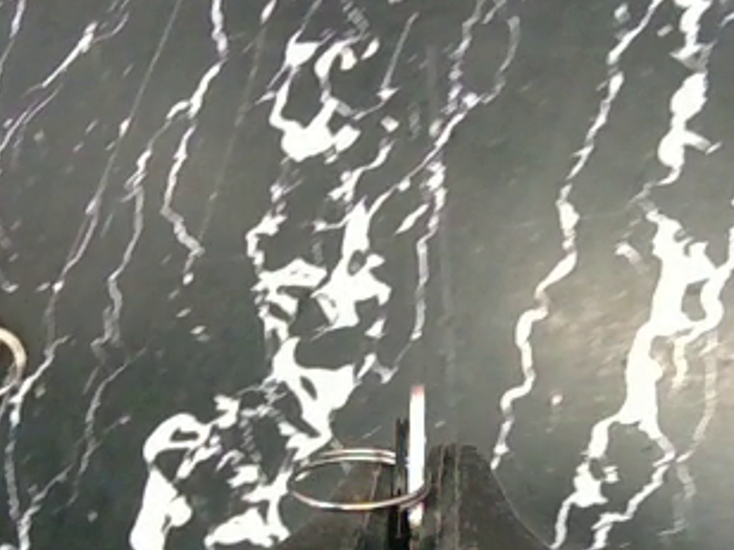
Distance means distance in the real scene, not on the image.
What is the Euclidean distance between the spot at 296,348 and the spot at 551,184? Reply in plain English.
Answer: I'd say 3.8in.
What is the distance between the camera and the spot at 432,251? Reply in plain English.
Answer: Close to 11.8in.
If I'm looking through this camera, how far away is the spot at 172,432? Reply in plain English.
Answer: Roughly 12.3in from the viewpoint.
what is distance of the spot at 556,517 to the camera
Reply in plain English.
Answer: I'd say 10.8in.
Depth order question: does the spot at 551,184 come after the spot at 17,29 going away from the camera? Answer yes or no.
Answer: No
